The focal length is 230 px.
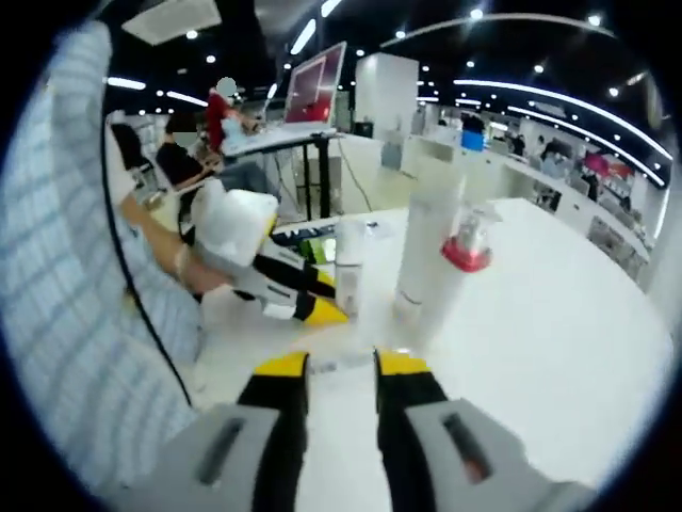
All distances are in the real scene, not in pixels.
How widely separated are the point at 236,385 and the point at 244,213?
0.563 ft

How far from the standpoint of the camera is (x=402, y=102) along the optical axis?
329.7cm

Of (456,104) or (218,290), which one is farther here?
(456,104)

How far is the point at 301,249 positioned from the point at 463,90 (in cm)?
577.8

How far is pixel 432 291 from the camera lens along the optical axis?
0.616 feet

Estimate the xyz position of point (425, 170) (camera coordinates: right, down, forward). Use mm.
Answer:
(75, -76, 181)

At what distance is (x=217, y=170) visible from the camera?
4.276 feet

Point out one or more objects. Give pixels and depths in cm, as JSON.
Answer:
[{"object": "monitor", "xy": [317, 83], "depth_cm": 47.0}]

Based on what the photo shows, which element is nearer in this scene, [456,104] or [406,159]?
[406,159]

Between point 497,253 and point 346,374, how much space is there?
0.381 m

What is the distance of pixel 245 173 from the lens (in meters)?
1.313

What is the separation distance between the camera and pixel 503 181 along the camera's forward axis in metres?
1.953

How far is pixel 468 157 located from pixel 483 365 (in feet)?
8.942

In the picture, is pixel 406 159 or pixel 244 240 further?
pixel 406 159

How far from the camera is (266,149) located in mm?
437

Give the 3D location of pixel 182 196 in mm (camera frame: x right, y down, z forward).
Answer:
(-1068, -386, 1177)

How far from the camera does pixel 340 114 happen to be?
4405 mm

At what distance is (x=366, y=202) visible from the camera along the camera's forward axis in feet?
7.074
